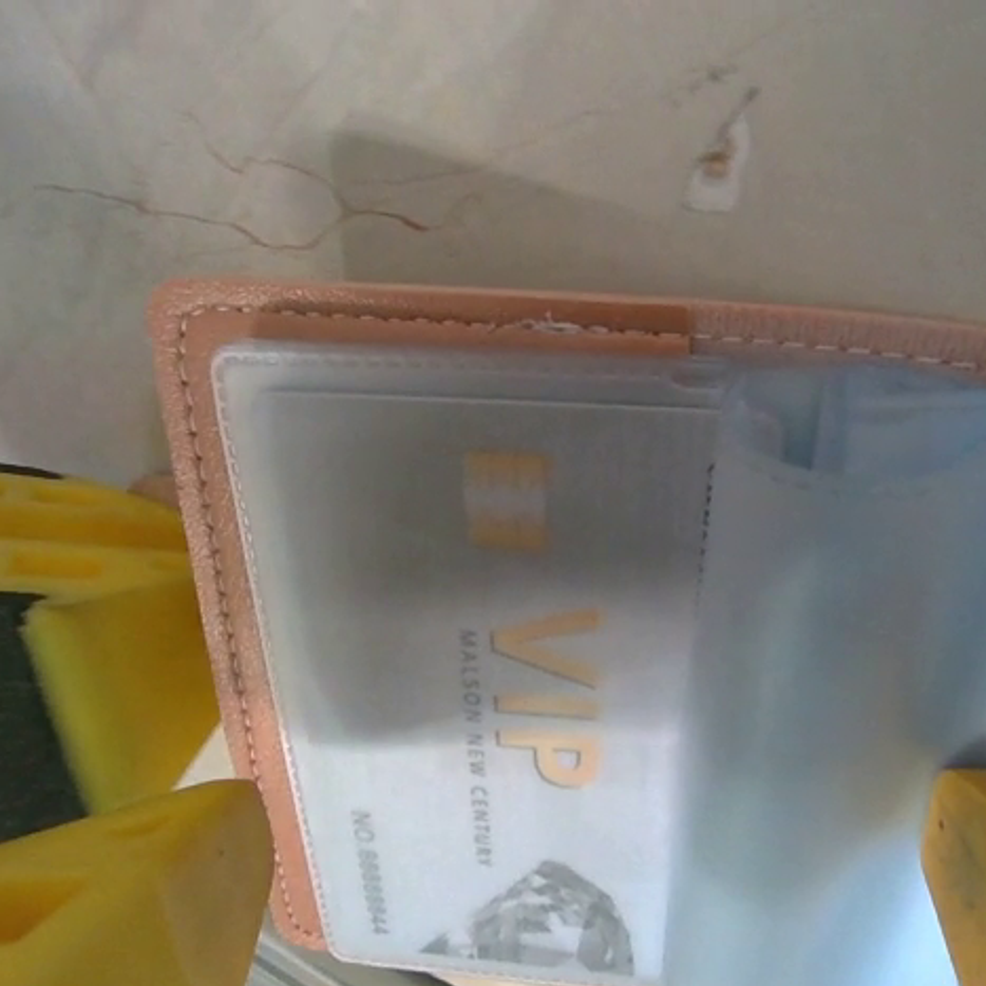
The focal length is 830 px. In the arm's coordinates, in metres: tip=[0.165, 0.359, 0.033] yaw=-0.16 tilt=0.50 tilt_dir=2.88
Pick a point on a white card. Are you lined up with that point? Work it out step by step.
White card: at (531, 699)
Where the gripper would land: (611, 799)
Gap right in the image ≈ -0.008 m
Gap up in the image ≈ 0.013 m
Image right, in the arm's axes = (cos(yaw), sin(yaw)) = (cos(-0.16), sin(-0.16)) = (0.987, -0.159)
Image up, in the arm's axes = (-sin(yaw), cos(yaw)) = (0.159, 0.987)
Move = gap right × image right + gap up × image up = -0.008 × (0.987, -0.159) + 0.013 × (0.159, 0.987) = (-0.006, 0.014) m
Goal = tip + move = (0.165, 0.359) + (-0.006, 0.014) = (0.159, 0.373) m
Distance to move = √((-0.006)² + 0.014²) = 0.015 m
Lined up (within 0.02 m)? 0.015 < 0.02, so yes
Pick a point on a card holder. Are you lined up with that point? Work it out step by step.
Card holder: at (446, 317)
Where the gripper would land: (611, 799)
Gap right in the image ≈ -0.015 m
Gap up in the image ≈ 0.054 m
Image right, in the arm's axes = (cos(yaw), sin(yaw)) = (cos(-0.16), sin(-0.16)) = (0.987, -0.159)
Image up, in the arm's axes = (-sin(yaw), cos(yaw)) = (0.159, 0.987)
Move = gap right × image right + gap up × image up = -0.015 × (0.987, -0.159) + 0.054 × (0.159, 0.987) = (-0.006, 0.056) m
Goal = tip + move = (0.165, 0.359) + (-0.006, 0.056) = (0.159, 0.415) m
Distance to move = √((-0.006)² + 0.056²) = 0.056 m
Lined up (within 0.02 m)? 0.056 ≥ 0.02, so no
